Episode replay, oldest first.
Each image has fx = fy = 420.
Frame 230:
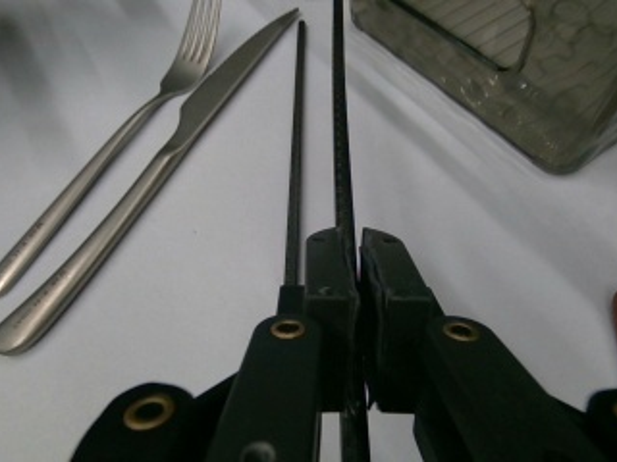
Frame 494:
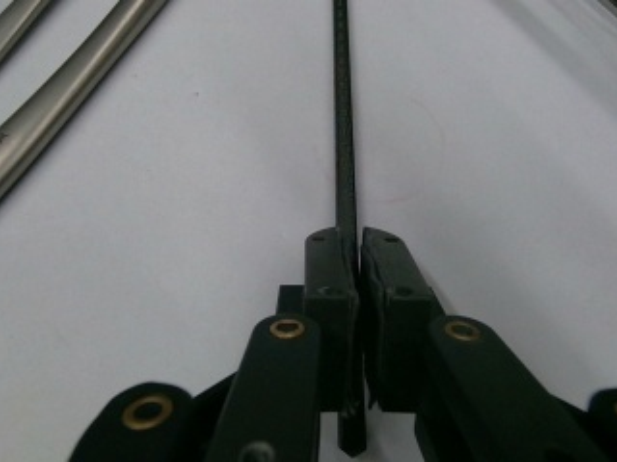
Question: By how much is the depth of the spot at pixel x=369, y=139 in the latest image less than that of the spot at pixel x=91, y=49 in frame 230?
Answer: 14.1 centimetres

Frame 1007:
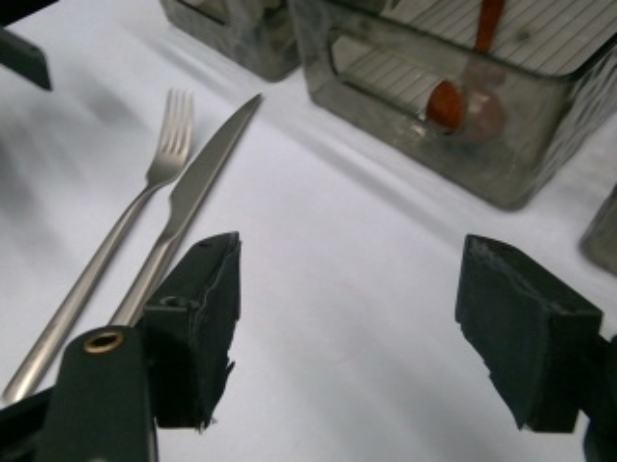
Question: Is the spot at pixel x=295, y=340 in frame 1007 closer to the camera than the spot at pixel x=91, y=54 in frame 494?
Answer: nope

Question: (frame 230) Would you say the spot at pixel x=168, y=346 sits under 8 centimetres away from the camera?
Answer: nope

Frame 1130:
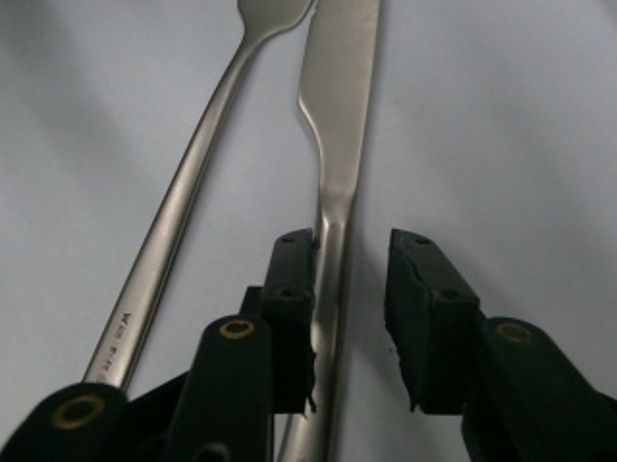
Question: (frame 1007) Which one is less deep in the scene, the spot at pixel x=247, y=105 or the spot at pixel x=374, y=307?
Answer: the spot at pixel x=374, y=307

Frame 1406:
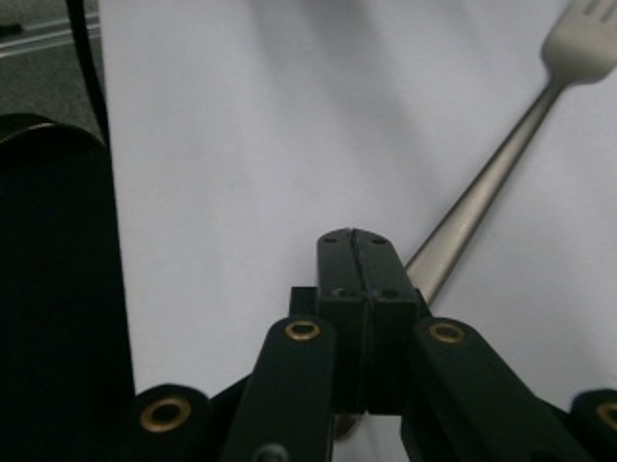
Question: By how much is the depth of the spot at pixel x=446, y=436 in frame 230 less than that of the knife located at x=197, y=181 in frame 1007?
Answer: 18.5 centimetres

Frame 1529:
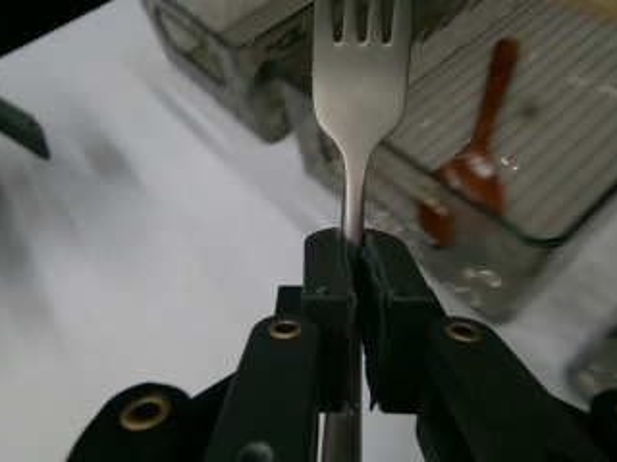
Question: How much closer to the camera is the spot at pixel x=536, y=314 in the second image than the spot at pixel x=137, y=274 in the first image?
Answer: 7.2 centimetres

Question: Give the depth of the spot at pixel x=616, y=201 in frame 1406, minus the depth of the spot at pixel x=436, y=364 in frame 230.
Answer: 5.8 centimetres

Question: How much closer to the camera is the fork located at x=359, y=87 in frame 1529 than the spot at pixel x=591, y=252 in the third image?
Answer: 8.4 centimetres

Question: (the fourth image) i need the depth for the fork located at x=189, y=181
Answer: 13.0 centimetres

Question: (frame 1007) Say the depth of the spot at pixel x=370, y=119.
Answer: 23.4 centimetres

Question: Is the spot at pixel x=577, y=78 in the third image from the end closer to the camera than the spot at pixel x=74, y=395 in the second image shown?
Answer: nope

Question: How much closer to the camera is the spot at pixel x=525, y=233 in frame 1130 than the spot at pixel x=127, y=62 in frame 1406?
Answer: 2.5 centimetres

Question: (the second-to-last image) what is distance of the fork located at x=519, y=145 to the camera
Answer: 12.8 centimetres

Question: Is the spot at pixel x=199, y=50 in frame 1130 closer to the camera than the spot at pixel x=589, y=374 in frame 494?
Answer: nope

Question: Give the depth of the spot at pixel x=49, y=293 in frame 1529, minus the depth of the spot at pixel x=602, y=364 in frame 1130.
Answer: 13.7 centimetres

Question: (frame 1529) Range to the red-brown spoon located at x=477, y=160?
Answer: 23.0 centimetres

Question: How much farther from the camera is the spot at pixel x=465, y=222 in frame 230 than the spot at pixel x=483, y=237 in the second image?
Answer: 5.3 centimetres

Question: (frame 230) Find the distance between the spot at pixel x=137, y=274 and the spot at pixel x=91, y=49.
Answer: 17.6 centimetres

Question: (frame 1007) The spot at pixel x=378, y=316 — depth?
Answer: 18.4 centimetres

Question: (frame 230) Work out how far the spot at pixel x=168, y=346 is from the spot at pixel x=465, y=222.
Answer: 12.6 centimetres

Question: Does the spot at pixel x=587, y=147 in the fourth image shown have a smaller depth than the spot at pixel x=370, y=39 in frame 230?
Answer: yep

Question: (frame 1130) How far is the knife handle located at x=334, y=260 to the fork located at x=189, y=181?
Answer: 5.1 centimetres

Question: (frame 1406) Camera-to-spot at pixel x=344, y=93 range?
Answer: 13.9 centimetres

